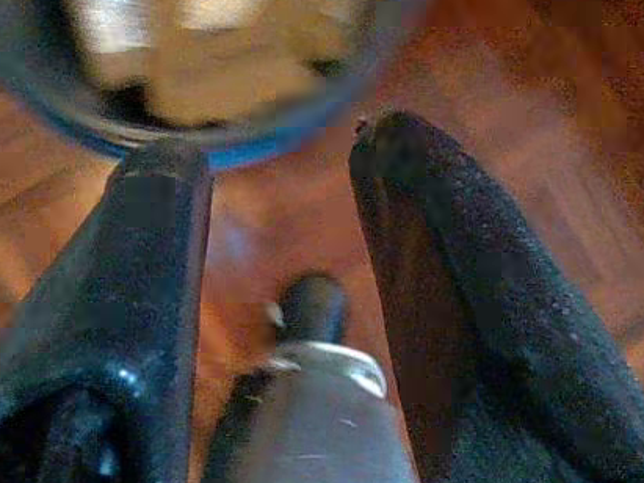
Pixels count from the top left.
Prompt: What's the depth of the spot at pixel <146, 63> in this frame? Report lengths in centimetres. Return JSON.
Response: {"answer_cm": 47.1}

Prompt: Please report the distance between the lens and the spot at pixel <253, 289>. Report lengths in centimetres. Return JSON.
Response: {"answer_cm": 66.6}

Prompt: Pick the farther one: the spot at pixel <238, 225> or the spot at pixel <234, 52>. Return JSON.
Response: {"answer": "spot at pixel <238, 225>"}

Prompt: Tell me: the spot at pixel <231, 35> or the spot at pixel <558, 143>, which is nearer the camera? Return JSON.
Response: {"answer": "spot at pixel <231, 35>"}

Prompt: Give the depth of the spot at pixel <248, 18> relative to the camera. Report lengths in centimetres. Return JSON.
Response: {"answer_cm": 46.9}

